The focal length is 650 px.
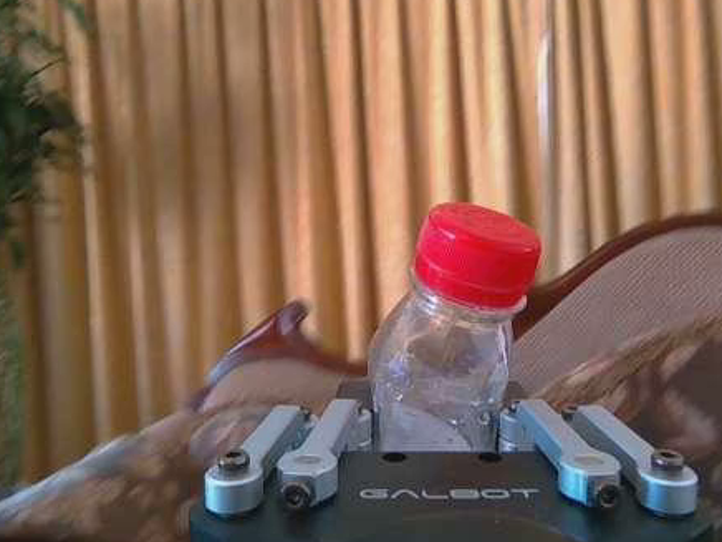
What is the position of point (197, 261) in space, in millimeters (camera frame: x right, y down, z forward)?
(-620, -41, 2518)

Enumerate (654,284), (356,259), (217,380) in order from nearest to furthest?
(654,284)
(217,380)
(356,259)

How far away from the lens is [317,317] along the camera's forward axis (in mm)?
2354

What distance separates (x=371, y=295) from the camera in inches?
91.49

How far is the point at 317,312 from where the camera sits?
7.723ft

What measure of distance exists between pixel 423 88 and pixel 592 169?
2.078ft

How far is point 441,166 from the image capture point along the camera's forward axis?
7.241ft

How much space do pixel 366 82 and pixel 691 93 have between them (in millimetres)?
1077

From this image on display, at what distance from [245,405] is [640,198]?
1.40m

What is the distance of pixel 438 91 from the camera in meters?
2.19

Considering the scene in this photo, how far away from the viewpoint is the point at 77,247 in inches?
103.99

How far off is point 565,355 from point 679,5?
125.8 centimetres

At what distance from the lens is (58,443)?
107.29 inches

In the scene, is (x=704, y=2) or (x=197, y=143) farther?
(x=197, y=143)

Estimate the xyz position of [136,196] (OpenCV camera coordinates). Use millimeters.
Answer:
(-867, -292, 2552)

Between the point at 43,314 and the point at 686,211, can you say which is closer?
the point at 686,211

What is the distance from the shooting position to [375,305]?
7.589ft

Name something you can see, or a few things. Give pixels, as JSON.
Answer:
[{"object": "bottle", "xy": [446, 350]}]
